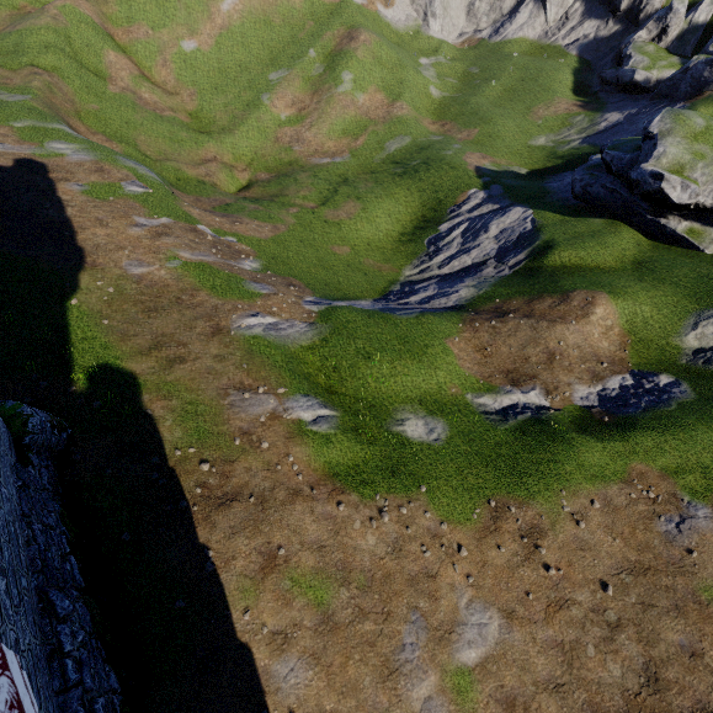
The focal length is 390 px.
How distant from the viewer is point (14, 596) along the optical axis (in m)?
7.25

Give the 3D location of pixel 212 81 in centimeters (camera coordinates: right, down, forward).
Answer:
(-1843, -3506, 4885)

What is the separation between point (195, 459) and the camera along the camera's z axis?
14.8 metres

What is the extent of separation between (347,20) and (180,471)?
216ft

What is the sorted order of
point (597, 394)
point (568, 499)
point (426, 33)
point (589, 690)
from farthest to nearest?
point (426, 33) → point (597, 394) → point (568, 499) → point (589, 690)

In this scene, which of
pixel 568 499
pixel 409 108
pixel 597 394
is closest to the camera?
pixel 568 499

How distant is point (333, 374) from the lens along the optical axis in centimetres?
2111

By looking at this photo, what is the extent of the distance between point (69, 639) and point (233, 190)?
43.4 metres

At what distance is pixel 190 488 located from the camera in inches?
548

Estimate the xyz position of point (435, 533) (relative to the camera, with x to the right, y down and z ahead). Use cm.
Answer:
(293, 663, 1506)

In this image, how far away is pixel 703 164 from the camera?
26.0 m

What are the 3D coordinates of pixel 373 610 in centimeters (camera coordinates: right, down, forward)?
(53, 806, 1281)

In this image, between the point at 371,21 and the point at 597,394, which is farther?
the point at 371,21

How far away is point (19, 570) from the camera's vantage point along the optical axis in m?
8.03

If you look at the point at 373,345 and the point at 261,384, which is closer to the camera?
the point at 261,384

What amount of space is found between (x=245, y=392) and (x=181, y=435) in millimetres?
3331

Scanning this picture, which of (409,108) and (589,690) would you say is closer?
(589,690)

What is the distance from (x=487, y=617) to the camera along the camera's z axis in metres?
13.6

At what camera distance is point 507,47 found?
2369 inches

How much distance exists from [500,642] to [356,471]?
7254 mm

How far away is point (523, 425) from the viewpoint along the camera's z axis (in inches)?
758

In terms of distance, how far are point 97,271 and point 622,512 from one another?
27.7 metres

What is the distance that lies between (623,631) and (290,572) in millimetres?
11211
